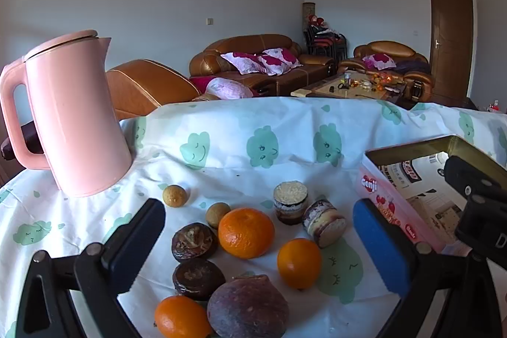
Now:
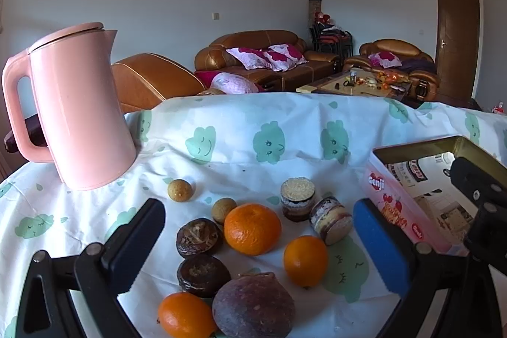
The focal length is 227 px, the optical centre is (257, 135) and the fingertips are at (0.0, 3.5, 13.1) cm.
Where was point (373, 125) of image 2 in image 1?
[366, 127]
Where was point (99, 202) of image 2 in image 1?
[96, 208]
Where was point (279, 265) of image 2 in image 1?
[273, 267]
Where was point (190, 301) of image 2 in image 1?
[186, 304]
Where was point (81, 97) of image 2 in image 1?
[76, 105]
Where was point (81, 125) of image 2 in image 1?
[77, 132]
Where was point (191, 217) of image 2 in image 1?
[186, 222]
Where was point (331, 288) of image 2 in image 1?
[325, 290]
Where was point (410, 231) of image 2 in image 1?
[405, 232]
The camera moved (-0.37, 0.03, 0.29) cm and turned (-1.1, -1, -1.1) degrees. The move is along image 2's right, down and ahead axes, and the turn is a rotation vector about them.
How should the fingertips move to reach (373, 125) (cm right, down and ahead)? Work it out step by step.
In image 1: (366, 127)
Lens distortion: too large to triangulate
Depth by eye ≈ 29.5 cm
Right of the camera ≈ 16.5 cm
Down from the camera ≈ -1.5 cm
From the fingertips = (right, down, depth) − fingertips = (16.5, -1.5, 29.5) − (0.0, 3.5, 13.1) = (16.5, -5.0, 16.4) cm
Is that point where the fingertips would close? no
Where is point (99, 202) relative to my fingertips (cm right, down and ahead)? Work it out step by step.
In image 1: (96, 208)
Lens distortion: too large to triangulate
Depth by eye ≈ 22.0 cm
Right of the camera ≈ -19.4 cm
Down from the camera ≈ 8.2 cm
From the fingertips = (right, down, depth) − fingertips = (-19.4, 8.2, 22.0) − (0.0, 3.5, 13.1) = (-19.4, 4.7, 8.9) cm
Is that point where the fingertips would close? no
